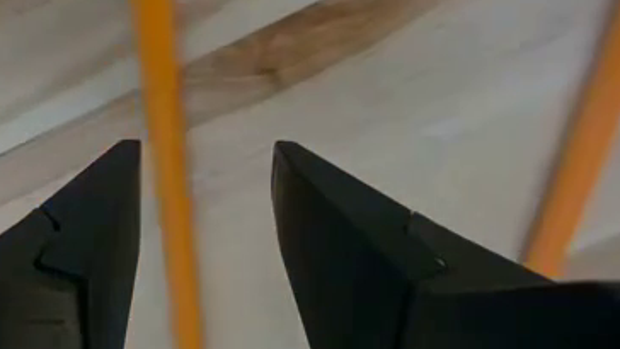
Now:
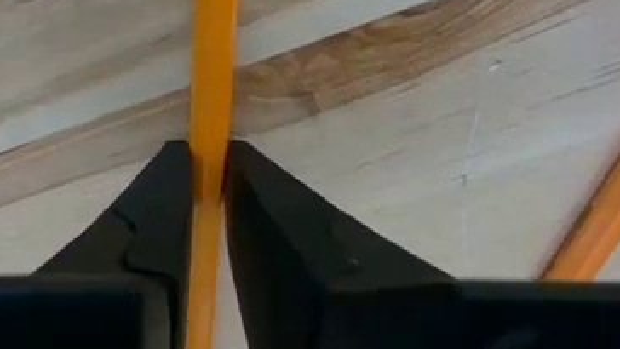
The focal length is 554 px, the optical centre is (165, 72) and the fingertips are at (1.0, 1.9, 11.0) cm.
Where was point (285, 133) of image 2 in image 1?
[259, 109]
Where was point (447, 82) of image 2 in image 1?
[399, 48]
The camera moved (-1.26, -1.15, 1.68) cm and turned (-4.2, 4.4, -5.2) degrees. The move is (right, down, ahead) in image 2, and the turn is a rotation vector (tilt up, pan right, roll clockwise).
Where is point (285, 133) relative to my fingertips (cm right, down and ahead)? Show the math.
Same point in image 1: (259, 109)
Lens distortion: small
Corrected for the turn = (259, 109) rotated by (4.2, -4.4, 5.2) degrees = (214, 75)
Shift in x = 214 − 285 = -71 px
Pixels from centre = 214 − 165 = 49 px
Depth = (focal length × move right − pixels from centre × move ahead) ÷ shift = (554 × (-1.26) − 49 × 1.68) ÷ (-71) = (-698.04 − 82.32) ÷ (-71) = -780.36 ÷ (-71) = 11.0 cm
Right of the camera = (x − centre x) × depth ÷ focal length = (285 − 165) × 11.0 ÷ 554 = 2.4 cm
Down from the camera = (y − centre y) × depth ÷ focal length = (133 − 72) × 11.0 ÷ 554 = 1.2 cm
From the fingertips = (right, down, depth) − fingertips = (2.4, 1.2, 11.0) − (1.0, 1.9, 11.0) = (1.4, -0.7, 0.0) cm
Would closing now pinch that exact spot? yes
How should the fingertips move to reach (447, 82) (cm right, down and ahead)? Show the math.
Same point in image 1: (399, 48)
Lens distortion: small
Corrected for the turn = (399, 48) rotated by (4.2, -4.4, 5.2) degrees = (354, 27)
Shift in x = 354 − 447 = -93 px
Pixels from centre = 354 − 165 = 189 px
Depth = (focal length × move right − pixels from centre × move ahead) ÷ shift = (554 × (-1.26) − 189 × 1.68) ÷ (-93) = (-698.04 − 317.52) ÷ (-93) = -1015.56 ÷ (-93) = 10.9 cm
Right of the camera = (x − centre x) × depth ÷ focal length = (447 − 165) × 10.9 ÷ 554 = 5.5 cm
Down from the camera = (y − centre y) × depth ÷ focal length = (82 − 72) × 10.9 ÷ 554 = 0.2 cm
From the fingertips = (right, down, depth) − fingertips = (5.5, 0.2, 10.9) − (1.0, 1.9, 11.0) = (4.5, -1.7, -0.1) cm
Would closing now pinch that exact spot? maybe
